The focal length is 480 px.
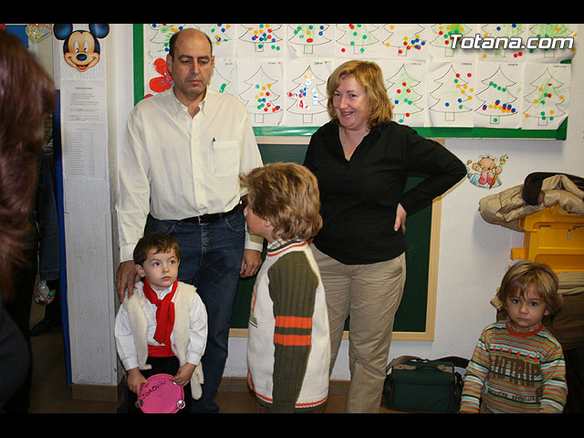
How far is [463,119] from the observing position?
8.52ft

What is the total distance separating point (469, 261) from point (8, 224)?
239 cm

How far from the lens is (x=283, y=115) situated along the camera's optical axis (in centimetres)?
262

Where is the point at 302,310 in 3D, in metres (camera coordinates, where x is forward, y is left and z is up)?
(1.48, -0.03, -0.28)

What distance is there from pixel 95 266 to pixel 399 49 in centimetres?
198

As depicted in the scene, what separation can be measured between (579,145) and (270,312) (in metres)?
2.09

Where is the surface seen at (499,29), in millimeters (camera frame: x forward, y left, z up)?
(2531, -1084, 989)

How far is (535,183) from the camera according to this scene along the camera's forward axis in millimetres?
2363

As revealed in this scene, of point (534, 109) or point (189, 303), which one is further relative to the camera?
point (534, 109)

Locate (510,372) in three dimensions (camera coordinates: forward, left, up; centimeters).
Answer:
(200, -90, -63)

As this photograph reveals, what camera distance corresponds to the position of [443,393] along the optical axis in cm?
258

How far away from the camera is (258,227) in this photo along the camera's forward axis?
5.29ft

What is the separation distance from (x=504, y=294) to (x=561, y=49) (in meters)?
1.40

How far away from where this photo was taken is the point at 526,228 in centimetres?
249

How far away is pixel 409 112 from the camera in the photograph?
102 inches

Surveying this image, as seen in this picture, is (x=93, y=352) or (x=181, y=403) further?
(x=93, y=352)

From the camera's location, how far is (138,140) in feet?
7.14

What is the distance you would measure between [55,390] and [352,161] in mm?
2149

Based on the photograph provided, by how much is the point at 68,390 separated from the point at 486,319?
2.42m

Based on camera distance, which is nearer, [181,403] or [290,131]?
[181,403]

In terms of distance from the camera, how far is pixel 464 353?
2816 mm
